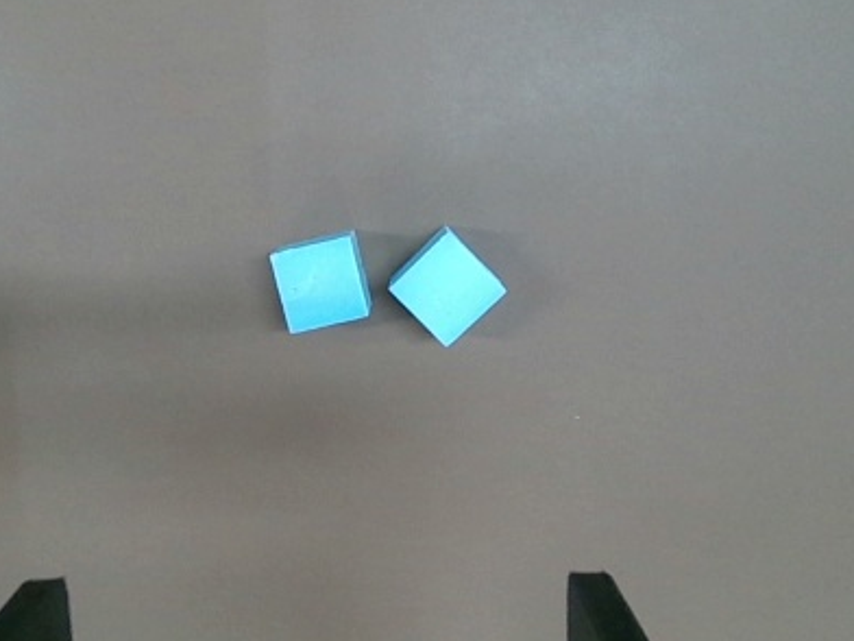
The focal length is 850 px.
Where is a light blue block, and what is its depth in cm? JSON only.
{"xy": [445, 284], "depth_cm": 60.7}
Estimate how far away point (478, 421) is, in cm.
67.5
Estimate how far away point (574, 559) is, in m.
0.689
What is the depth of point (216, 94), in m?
0.647
